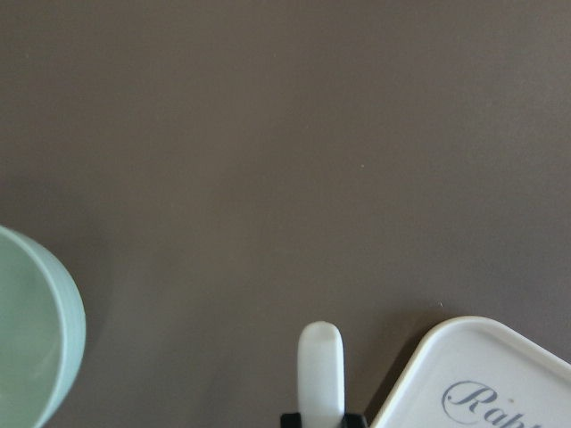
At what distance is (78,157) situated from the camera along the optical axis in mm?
281

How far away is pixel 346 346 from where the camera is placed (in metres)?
0.252

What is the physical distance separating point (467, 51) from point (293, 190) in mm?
141

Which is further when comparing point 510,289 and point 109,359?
point 109,359

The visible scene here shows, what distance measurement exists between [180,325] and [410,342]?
0.143m

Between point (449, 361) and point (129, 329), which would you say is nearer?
point (449, 361)

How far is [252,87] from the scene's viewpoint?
0.273m

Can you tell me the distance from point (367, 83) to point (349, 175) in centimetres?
6.1

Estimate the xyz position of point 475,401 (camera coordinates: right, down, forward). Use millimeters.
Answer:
(110, 110, 240)

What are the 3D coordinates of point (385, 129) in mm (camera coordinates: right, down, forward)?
(63, -53, 262)

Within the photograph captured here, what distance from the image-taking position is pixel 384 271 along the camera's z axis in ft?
0.833

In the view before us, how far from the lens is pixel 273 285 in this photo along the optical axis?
0.853 ft

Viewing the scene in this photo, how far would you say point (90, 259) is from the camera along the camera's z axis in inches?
10.77

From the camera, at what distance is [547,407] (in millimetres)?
236

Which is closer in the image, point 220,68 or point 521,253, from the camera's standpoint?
point 521,253

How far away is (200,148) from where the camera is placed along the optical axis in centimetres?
27.3

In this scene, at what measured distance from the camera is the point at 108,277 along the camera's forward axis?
27.1 cm

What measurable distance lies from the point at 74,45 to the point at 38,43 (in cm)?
2.7

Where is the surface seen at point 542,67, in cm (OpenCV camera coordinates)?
(15.9, -9.0, 25.5)

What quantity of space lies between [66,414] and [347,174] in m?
0.239

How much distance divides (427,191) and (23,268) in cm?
26.0
